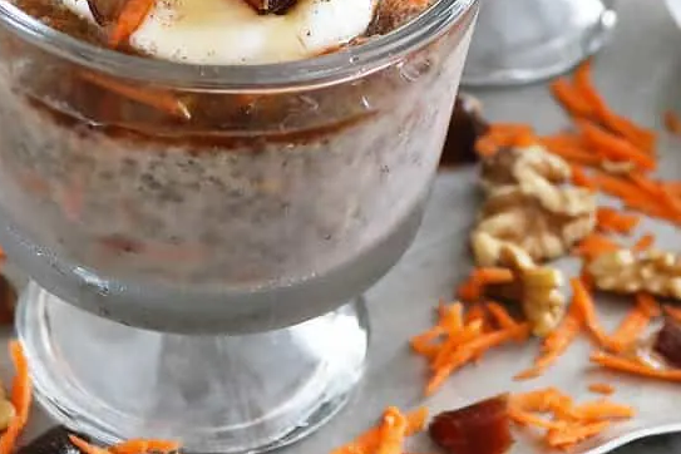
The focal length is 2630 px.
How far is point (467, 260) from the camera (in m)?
0.479
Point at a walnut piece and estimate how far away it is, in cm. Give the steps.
Position in the image: (531, 206)
Edges: (477, 221), (590, 191)
Apparent size = sqrt((590 - 477)^2 + (221 - 191)^2) = 117 px
Physical size: about 2.2 cm
Depth = focal length * physical size / apparent size = 2630 * 2.2 / 117 = 49.5 cm
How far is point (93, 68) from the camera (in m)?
0.384
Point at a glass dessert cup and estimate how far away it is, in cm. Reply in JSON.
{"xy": [192, 154], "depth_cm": 38.8}
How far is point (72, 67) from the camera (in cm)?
38.6
